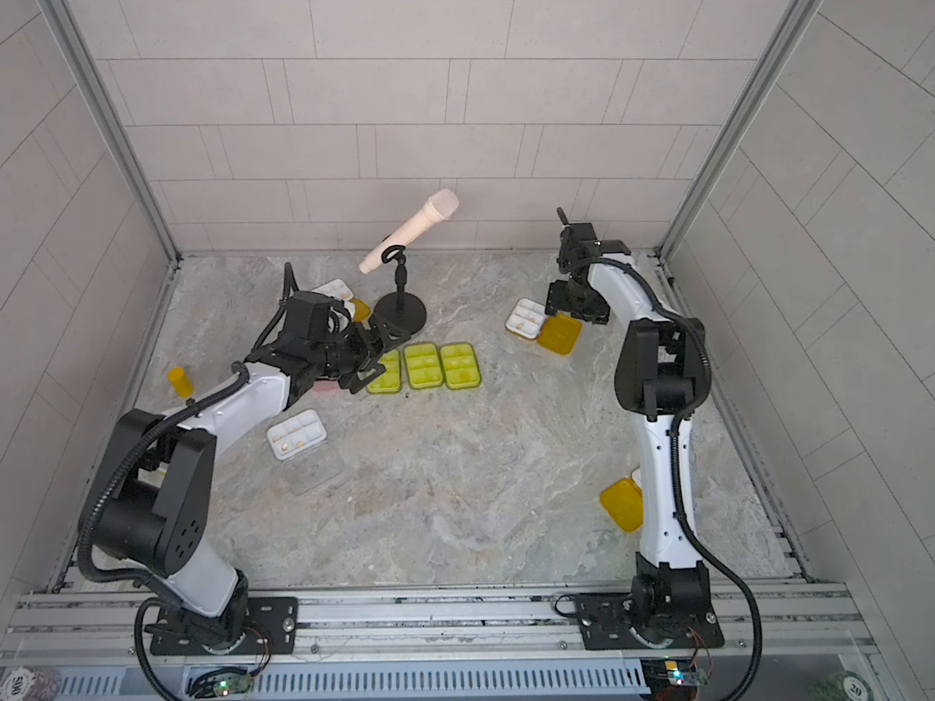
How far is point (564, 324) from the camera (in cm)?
109.2
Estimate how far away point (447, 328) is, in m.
1.095
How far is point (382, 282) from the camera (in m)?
1.162
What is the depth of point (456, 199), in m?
0.882
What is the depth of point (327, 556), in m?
0.807
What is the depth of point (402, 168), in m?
1.095
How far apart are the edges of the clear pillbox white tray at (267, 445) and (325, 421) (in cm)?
10.8
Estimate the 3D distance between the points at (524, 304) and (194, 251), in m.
0.780
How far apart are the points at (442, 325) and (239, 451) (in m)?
0.465
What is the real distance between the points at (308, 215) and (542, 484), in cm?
74.4
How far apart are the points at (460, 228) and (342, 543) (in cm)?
72.7
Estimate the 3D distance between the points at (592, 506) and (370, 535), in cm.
36.8
